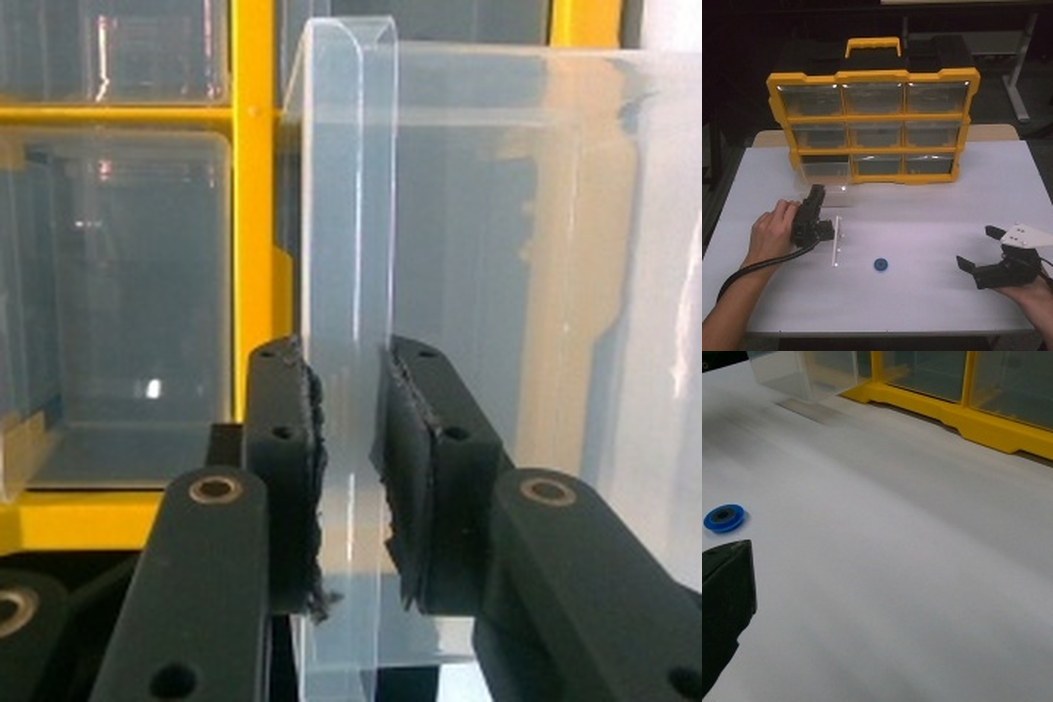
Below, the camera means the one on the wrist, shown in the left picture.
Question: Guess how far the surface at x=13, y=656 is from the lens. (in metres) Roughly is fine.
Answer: 0.05

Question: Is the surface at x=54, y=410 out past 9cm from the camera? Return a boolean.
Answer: True

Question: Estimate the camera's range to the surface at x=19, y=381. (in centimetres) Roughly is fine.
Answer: 19

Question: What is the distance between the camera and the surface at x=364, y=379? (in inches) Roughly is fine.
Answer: 4

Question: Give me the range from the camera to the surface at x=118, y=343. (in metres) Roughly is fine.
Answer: 0.20

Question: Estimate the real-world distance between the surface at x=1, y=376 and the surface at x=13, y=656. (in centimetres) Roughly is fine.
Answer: 16

